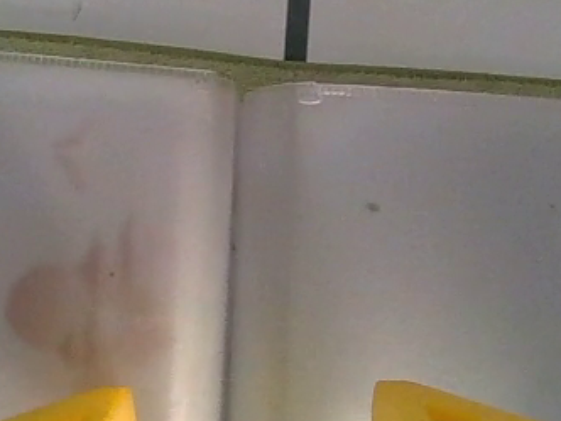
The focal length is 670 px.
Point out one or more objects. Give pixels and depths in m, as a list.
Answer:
- card holder (205, 237): 0.103 m

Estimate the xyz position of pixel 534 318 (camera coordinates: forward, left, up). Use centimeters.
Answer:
(11.7, -4.3, -1.8)

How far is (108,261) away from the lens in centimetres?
9.9

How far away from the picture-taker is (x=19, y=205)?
0.096 m

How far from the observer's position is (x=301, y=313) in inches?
4.25

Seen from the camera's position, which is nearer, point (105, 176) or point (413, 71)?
point (105, 176)

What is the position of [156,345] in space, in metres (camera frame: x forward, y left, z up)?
(0.101, 0.019, -0.020)

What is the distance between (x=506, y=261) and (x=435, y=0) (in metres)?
0.047

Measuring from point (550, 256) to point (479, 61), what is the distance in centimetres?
3.6

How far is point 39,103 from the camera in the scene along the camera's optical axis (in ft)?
0.315

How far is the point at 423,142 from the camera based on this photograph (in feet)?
0.360

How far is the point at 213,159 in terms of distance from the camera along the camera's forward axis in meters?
0.104

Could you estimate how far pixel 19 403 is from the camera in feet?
0.317

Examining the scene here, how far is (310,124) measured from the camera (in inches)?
4.16

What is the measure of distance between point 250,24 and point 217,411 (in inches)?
2.50

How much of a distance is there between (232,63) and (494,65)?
4.8cm
